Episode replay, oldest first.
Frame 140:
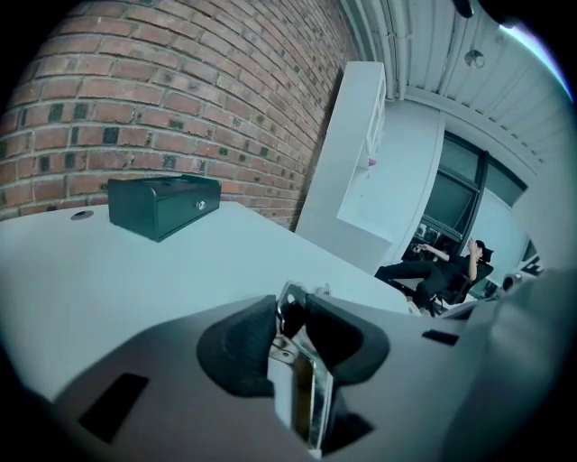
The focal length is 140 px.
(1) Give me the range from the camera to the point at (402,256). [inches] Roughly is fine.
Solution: Approx. 64 in
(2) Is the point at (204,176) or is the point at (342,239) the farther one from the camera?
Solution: The point at (342,239)
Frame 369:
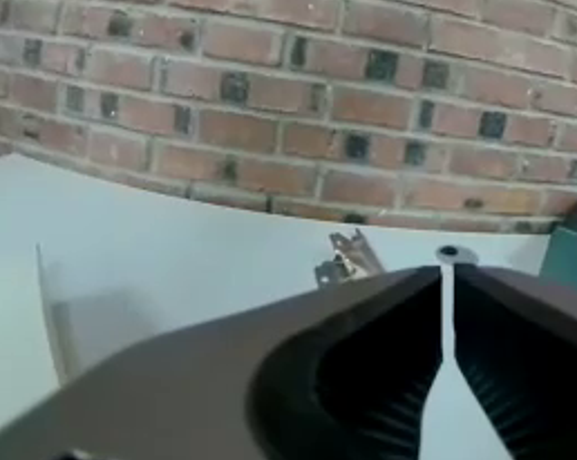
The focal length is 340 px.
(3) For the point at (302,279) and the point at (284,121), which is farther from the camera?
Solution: The point at (284,121)
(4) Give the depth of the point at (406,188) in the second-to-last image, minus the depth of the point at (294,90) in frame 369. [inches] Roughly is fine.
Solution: 38 in
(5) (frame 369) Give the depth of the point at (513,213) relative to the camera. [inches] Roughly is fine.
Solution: Approx. 18 in
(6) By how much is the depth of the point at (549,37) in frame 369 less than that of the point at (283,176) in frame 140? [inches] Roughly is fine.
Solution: 16 in
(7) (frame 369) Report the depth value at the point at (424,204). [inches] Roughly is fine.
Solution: Approx. 19 in
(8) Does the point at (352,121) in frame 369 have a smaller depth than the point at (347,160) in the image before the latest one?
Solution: Yes
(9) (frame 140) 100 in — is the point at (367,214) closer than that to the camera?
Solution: Yes
